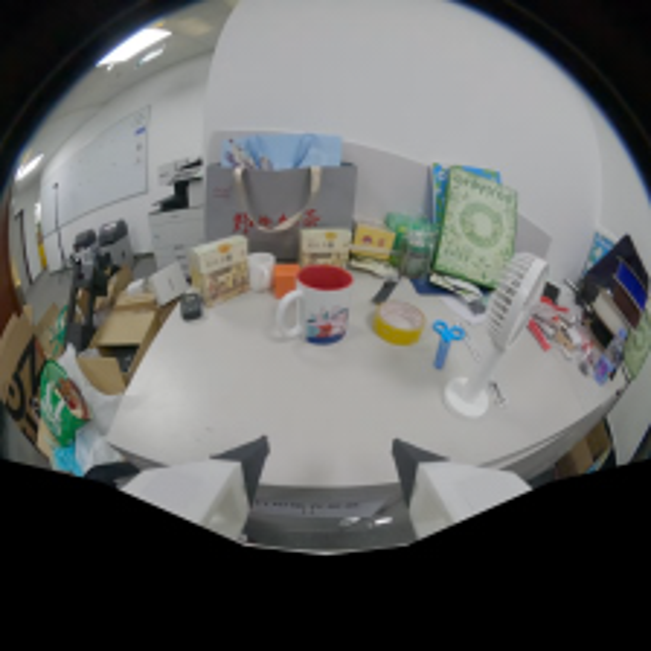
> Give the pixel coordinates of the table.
x=263, y=408
